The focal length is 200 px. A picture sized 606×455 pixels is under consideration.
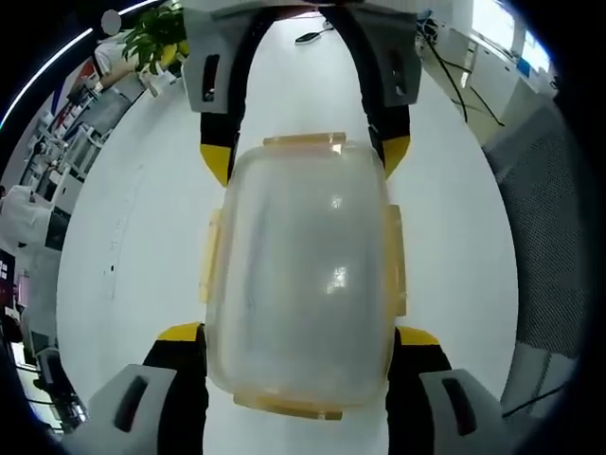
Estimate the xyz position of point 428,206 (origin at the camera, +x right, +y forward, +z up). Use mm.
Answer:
(133, 178, 30)

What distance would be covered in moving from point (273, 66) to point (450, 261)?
501mm

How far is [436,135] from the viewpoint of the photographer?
20.8 cm

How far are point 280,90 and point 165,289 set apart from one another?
35.9 centimetres

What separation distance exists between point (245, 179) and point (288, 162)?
41 mm

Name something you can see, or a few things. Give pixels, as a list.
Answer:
- green plant (157, 38)
- white table (123, 238)
- dark cable (312, 37)
- clear plastic food container (303, 264)

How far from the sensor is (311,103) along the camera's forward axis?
26.0cm

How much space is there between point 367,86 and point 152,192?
1.083 ft

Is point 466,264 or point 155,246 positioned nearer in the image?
point 466,264

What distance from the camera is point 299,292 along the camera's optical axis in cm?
14.0

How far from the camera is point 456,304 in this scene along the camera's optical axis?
0.141m

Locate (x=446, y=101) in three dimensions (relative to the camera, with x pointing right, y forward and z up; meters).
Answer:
(0.265, 0.231, 0.241)

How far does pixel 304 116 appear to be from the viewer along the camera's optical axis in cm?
25.1

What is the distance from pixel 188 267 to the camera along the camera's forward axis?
0.656 ft

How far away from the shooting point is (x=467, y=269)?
0.489ft

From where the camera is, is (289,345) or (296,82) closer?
(289,345)

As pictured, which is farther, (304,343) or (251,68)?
(251,68)

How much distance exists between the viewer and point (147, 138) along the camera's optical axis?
0.343 meters
